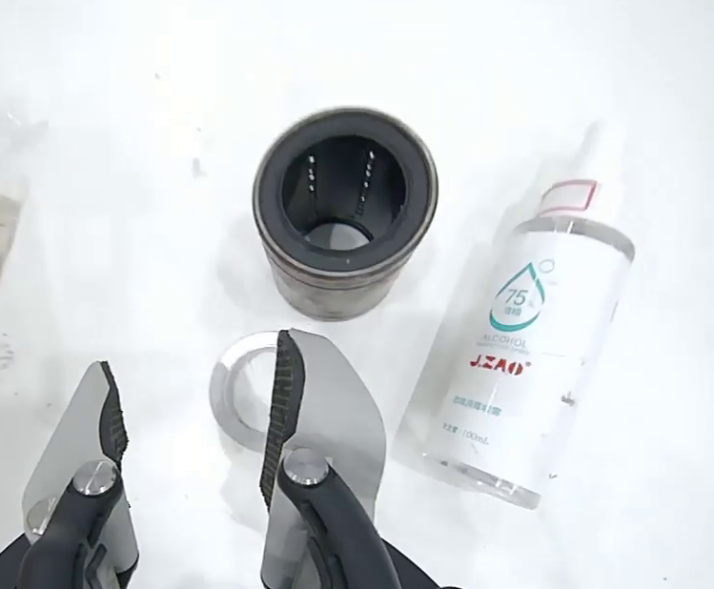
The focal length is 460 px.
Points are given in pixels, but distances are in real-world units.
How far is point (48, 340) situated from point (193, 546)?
117 mm

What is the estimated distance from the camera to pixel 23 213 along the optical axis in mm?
202

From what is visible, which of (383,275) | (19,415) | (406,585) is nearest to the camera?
(406,585)

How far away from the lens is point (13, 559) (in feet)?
0.195

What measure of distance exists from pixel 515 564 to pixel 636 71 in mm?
212

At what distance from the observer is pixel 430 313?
203mm

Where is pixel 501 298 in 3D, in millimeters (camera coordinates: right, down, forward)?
(47, 2, 174)

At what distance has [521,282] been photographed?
17.1 cm

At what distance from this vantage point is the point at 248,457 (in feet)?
0.604

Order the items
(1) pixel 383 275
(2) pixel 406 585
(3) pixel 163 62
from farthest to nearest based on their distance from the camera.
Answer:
(3) pixel 163 62 → (1) pixel 383 275 → (2) pixel 406 585

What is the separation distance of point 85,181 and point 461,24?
0.189m

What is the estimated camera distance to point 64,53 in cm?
22.2

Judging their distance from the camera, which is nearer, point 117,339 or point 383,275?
point 383,275

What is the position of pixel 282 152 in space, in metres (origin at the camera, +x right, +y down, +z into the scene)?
(-0.024, -0.042, 0.142)

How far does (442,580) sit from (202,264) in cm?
16.7

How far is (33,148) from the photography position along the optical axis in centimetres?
21.0

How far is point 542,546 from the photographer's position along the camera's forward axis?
0.185 meters

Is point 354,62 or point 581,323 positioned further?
point 354,62

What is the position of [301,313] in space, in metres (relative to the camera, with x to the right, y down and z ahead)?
(-0.025, 0.008, 0.196)

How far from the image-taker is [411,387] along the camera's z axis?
0.195m

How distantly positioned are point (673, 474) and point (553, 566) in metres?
0.059

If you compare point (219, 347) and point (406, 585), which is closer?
point (406, 585)

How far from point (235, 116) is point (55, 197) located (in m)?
0.097
